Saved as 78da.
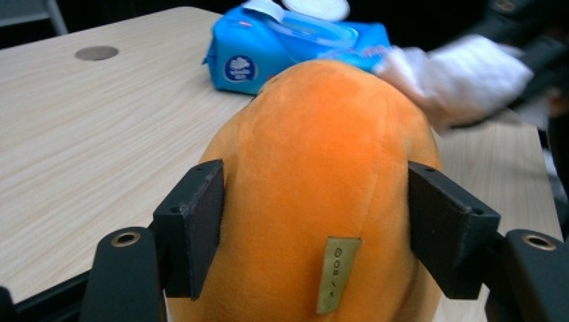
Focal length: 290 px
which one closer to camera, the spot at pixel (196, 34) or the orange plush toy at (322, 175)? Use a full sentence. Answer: Looking at the spot at pixel (196, 34) and the orange plush toy at (322, 175), what sits nearer the lens is the orange plush toy at (322, 175).
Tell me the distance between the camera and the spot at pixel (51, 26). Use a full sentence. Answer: Measured from the camera, the spot at pixel (51, 26) is 1618 mm away.
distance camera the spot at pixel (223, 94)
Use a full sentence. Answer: The distance from the camera to the spot at pixel (223, 94) comes out to 324 mm.
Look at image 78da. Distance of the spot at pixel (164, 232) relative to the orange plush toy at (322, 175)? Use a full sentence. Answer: In the real scene, the orange plush toy at (322, 175) and the spot at pixel (164, 232) are separated by 41 mm, point to point.
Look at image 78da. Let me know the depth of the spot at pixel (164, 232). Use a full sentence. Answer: Measured from the camera, the spot at pixel (164, 232) is 64 mm away.
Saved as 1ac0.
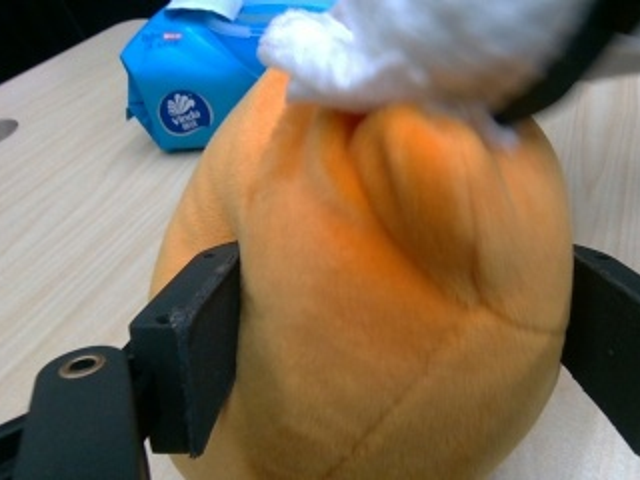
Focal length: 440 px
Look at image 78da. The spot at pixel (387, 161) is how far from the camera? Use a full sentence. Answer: The range from the camera to the spot at pixel (387, 161) is 83 mm.
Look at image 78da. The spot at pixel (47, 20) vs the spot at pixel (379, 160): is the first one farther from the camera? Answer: Yes.
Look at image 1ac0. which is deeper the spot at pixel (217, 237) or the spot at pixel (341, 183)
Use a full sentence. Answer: Depth comparison of the spot at pixel (217, 237) and the spot at pixel (341, 183): the farther is the spot at pixel (217, 237).
